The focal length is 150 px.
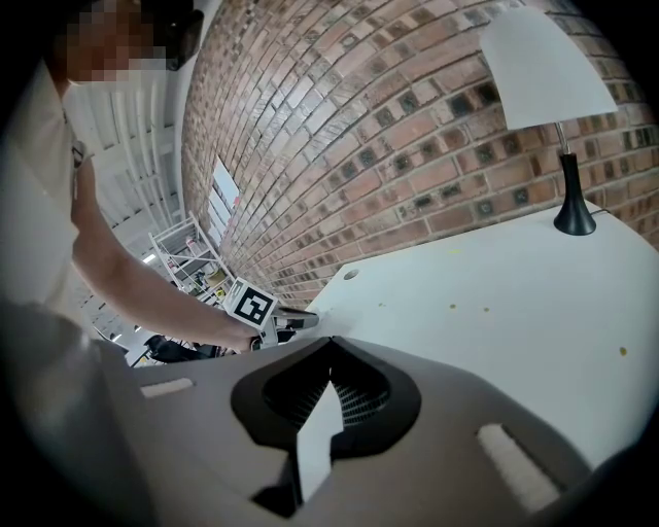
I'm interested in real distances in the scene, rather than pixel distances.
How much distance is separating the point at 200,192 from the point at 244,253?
781 mm

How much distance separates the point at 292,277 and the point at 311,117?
2.694ft

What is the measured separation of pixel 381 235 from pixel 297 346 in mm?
463

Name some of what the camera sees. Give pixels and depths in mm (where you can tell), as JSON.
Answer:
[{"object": "white-shaded lamp", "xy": [546, 63]}, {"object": "brick wall", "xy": [340, 135], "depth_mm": 371}]

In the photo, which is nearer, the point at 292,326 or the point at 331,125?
the point at 292,326

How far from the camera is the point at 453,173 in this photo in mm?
281

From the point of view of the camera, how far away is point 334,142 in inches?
15.40

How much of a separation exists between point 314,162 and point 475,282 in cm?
53.6

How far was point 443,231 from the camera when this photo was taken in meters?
0.368

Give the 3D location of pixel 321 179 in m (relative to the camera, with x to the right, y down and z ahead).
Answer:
(-0.030, -0.277, 0.486)

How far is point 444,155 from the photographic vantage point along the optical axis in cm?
27.1

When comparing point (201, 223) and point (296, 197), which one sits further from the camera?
point (201, 223)

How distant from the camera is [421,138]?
27.7 cm

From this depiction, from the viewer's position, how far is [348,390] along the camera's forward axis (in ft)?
0.247

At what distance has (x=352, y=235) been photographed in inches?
21.54

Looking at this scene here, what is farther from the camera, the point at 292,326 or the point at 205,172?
the point at 205,172

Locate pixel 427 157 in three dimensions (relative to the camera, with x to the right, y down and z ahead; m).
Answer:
(0.232, -0.249, 0.295)

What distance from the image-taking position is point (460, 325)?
6.63 inches
